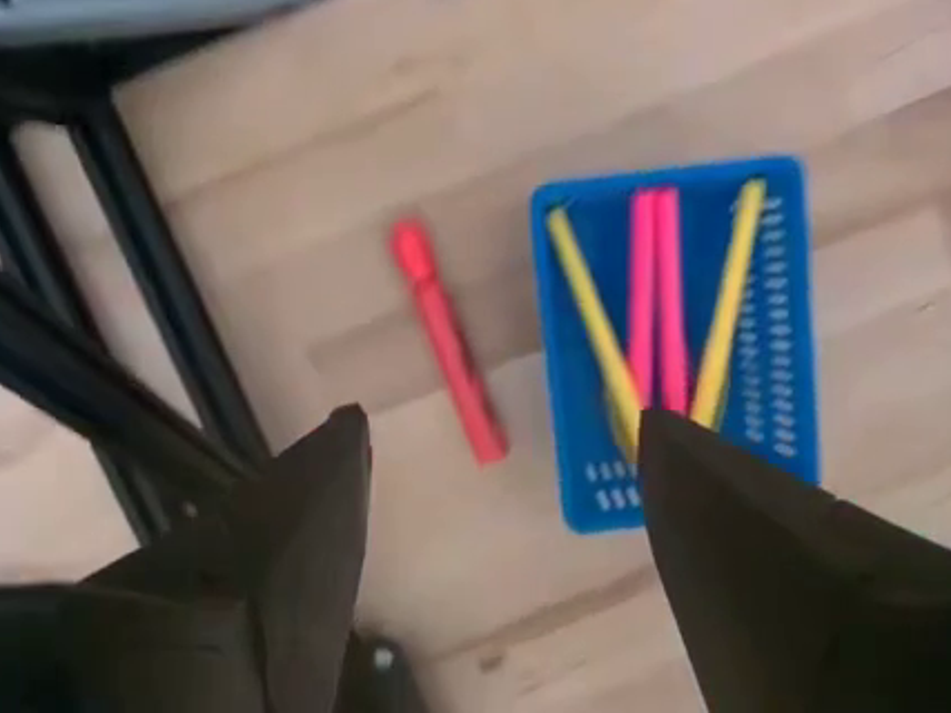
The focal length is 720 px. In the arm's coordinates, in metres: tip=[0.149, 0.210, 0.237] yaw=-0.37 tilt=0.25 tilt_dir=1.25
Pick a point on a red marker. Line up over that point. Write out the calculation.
Red marker: at (448, 339)
Where the gripper would land: (468, 298)
Error right in the image ≈ -0.009 m
Error up in the image ≈ -0.018 m
Image right, in the arm's axes = (cos(yaw), sin(yaw)) = (cos(-0.37), sin(-0.37)) = (0.932, -0.362)
Image up, in the arm's axes = (-sin(yaw), cos(yaw)) = (0.362, 0.932)
Move = error right × image right + error up × image up = -0.009 × (0.932, -0.362) + (-0.018) × (0.362, 0.932) = (-0.015, -0.014) m
Target = tip + move = (0.149, 0.210) + (-0.015, -0.014) = (0.134, 0.196) m
Distance to move = √((-0.015)² + (-0.014)²) = 0.021 m
Lined up before the move (within 0.02 m)? 0.021 ≥ 0.02, so no
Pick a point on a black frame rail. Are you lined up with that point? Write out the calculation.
Black frame rail: at (159, 292)
Where the gripper would land: (468, 298)
Error right in the image ≈ -0.145 m
Error up in the image ≈ 0.004 m
Image right, in the arm's axes = (cos(yaw), sin(yaw)) = (cos(-0.37), sin(-0.37)) = (0.932, -0.362)
Image up, in the arm's axes = (-sin(yaw), cos(yaw)) = (0.362, 0.932)
Move = error right × image right + error up × image up = -0.145 × (0.932, -0.362) + 0.004 × (0.362, 0.932) = (-0.134, 0.056) m
Target = tip + move = (0.149, 0.210) + (-0.134, 0.056) = (0.015, 0.266) m
Distance to move = √((-0.134)² + 0.056²) = 0.145 m
Lined up (within 0.02 m)? 0.145 ≥ 0.02, so no
